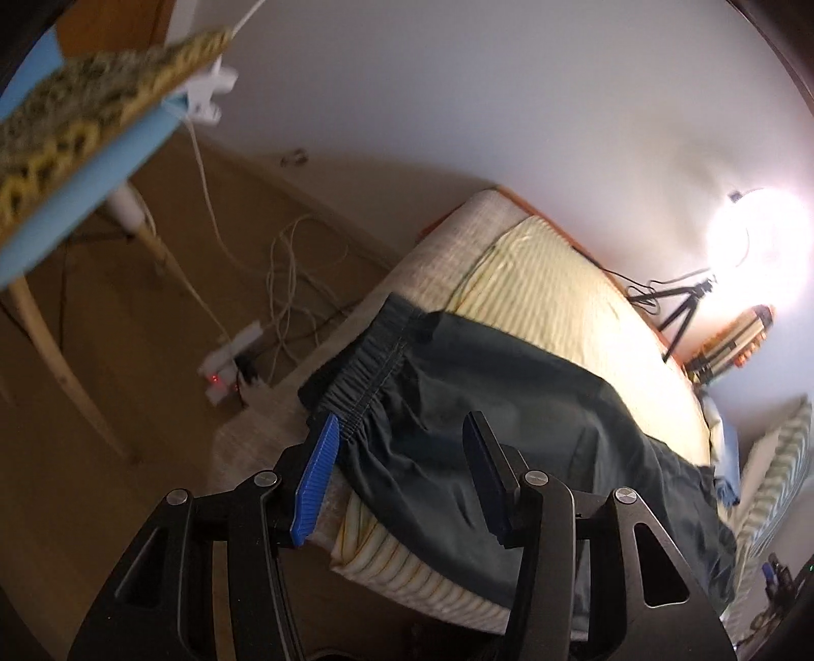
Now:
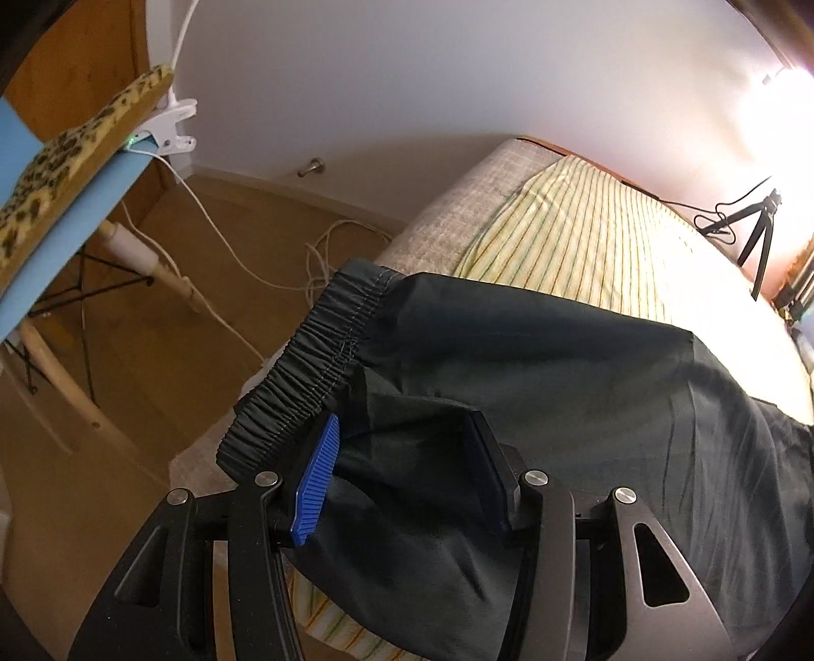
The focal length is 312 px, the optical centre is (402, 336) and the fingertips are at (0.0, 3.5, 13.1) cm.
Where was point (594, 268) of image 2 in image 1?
[538, 321]
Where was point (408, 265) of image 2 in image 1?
[414, 297]
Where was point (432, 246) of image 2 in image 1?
[430, 284]
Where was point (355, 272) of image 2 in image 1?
[399, 302]
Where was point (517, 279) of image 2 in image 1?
[487, 321]
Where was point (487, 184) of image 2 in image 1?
[469, 236]
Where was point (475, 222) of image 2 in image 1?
[460, 270]
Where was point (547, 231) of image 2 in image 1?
[509, 285]
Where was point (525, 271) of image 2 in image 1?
[492, 316]
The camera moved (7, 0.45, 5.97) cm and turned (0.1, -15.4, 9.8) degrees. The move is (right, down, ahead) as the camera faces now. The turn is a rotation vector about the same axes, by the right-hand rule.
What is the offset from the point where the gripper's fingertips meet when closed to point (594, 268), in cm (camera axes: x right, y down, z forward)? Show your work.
Same point in image 1: (538, 321)
Lens distortion: too large to triangulate
Depth by eye: about 19.4 cm
Right of the camera: about 14.2 cm
Down from the camera: about -5.0 cm
Offset = (right, down, depth) - fingertips = (14.2, -5.0, 19.4) - (0.0, 3.5, 13.1) = (14.2, -8.5, 6.3) cm
Between the fingers? no
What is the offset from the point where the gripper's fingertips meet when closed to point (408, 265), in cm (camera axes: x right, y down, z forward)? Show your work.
Same point in image 1: (414, 297)
Lens distortion: small
Without the rotation = (414, 297) rotated by (-0.1, 15.4, -9.8) degrees = (493, 287)
Shift in x = 493 - 408 = 85 px
Pixels from centre = 493 - 402 = 91 px
Depth = (focal length * move right - pixels from centre * move ahead) / shift = (312 * 7 - 91 * 5.97) / 85 = (2184 - 543.27) / 85 = 1640.73 / 85 = 19.3 cm
Right of the camera = (x - centre x) * depth / focal length = (408 - 402) * 19.3 / 312 = 0.4 cm
Down from the camera = (y - centre y) * depth / focal length = (265 - 336) * 19.3 / 312 = -4.4 cm
Offset = (right, down, depth) - fingertips = (0.4, -4.4, 19.3) - (0.0, 3.5, 13.1) = (0.4, -7.9, 6.2) cm
Between the fingers? no
